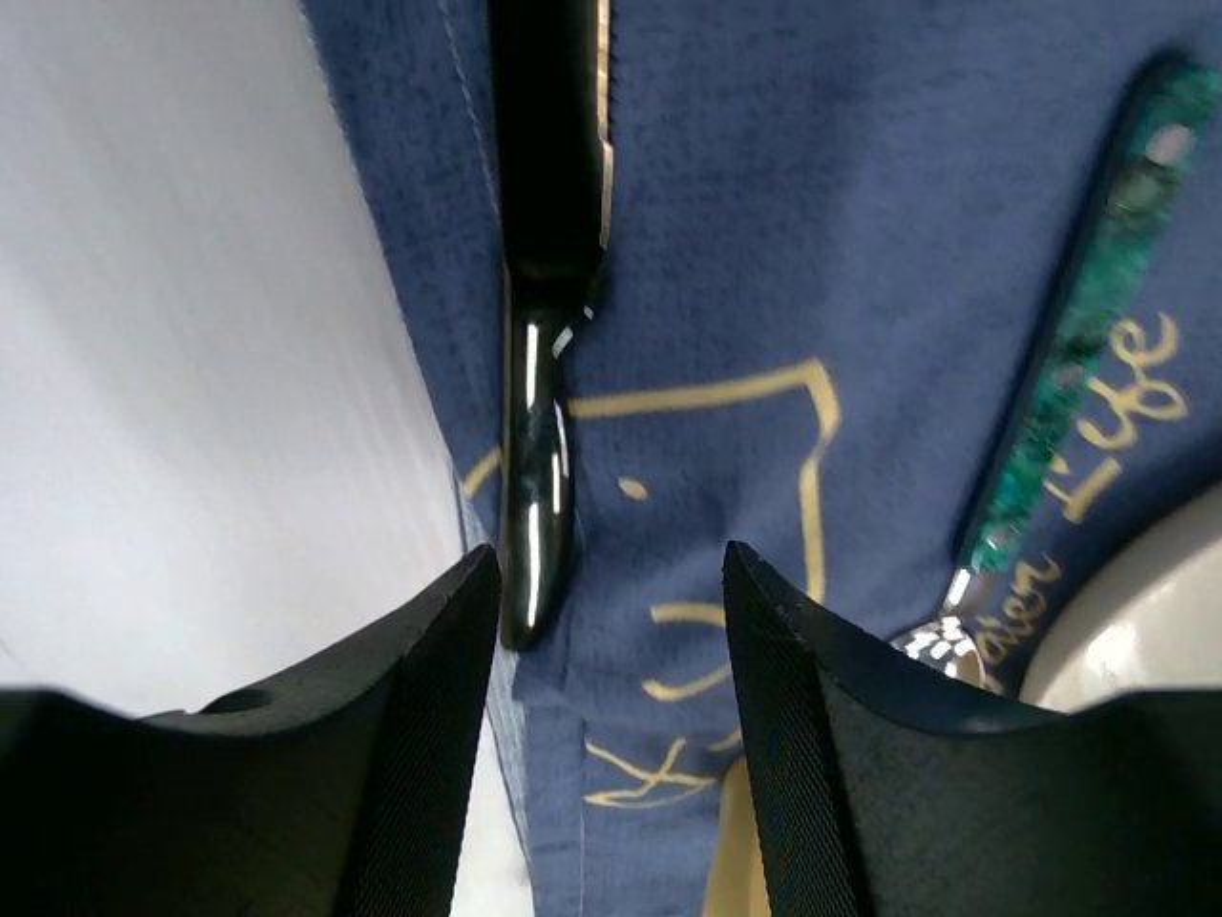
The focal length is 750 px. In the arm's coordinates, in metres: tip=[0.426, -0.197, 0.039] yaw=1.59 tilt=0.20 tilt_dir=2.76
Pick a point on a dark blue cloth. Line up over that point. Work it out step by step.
Dark blue cloth: at (850, 180)
Spot straight below the gripper: (601, 486)
Offset right in the image ≈ 0.044 m
Offset up in the image ≈ 0.064 m
Image right, in the arm's axes = (cos(yaw), sin(yaw)) = (cos(1.59), sin(1.59)) = (-0.019, 1.000)
Image up, in the arm's axes = (-sin(yaw), cos(yaw)) = (-1.000, -0.019)
Move = offset right * image right + offset up * image up = 0.044 * (-0.019, 1.000) + 0.064 * (-1.000, -0.019) = (-0.065, 0.043) m
New position = tip + move = (0.426, -0.197) + (-0.065, 0.043) = (0.361, -0.154) m
Distance to move = sqrt((-0.065)^2 + 0.043^2) = 0.078 m
Lined up before the move (within 0.02 m)? 0.078 >= 0.02, so no
